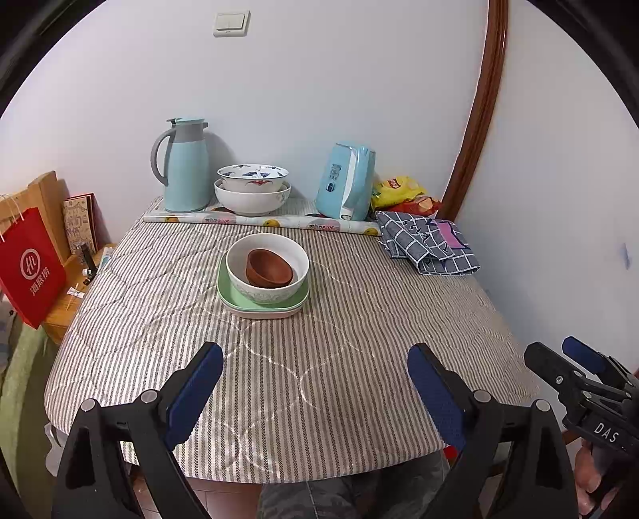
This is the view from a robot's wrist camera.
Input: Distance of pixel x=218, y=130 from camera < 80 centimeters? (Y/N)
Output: Y.
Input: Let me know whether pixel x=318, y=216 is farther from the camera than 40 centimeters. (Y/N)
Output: Y.
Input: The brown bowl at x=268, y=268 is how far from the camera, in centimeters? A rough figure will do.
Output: Its depth is about 37 centimeters.
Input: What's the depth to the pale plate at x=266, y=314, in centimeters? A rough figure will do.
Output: Looks like 35 centimeters.
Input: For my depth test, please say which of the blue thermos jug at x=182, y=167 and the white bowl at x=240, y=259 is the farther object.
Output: The blue thermos jug is more distant.
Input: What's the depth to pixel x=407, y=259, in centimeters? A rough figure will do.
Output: About 57 centimeters from the camera.
